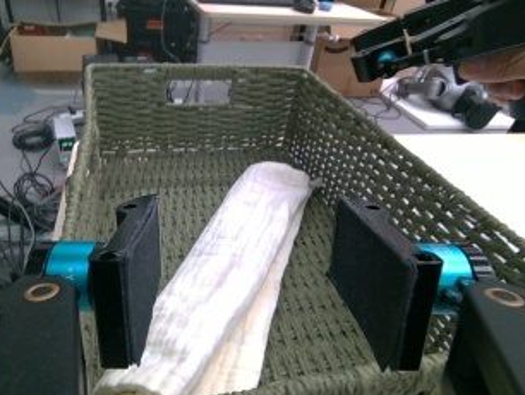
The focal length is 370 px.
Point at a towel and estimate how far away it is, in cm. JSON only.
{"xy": [201, 361], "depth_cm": 22.7}
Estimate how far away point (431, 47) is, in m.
0.269
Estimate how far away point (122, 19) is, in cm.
266.0
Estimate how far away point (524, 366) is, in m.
0.051
